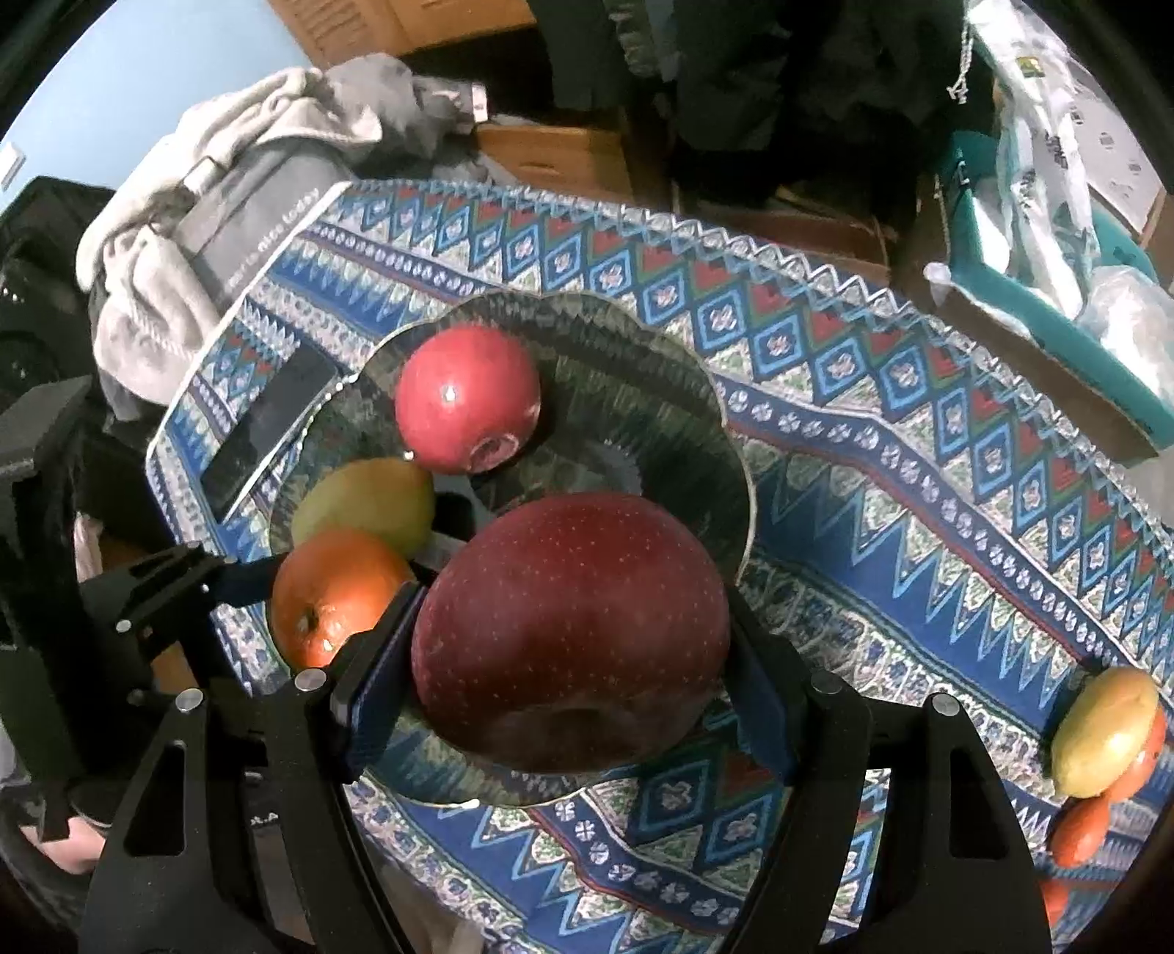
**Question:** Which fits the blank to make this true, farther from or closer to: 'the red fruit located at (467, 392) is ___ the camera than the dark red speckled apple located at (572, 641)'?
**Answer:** Farther from.

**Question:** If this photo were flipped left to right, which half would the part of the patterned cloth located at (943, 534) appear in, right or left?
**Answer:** Left.

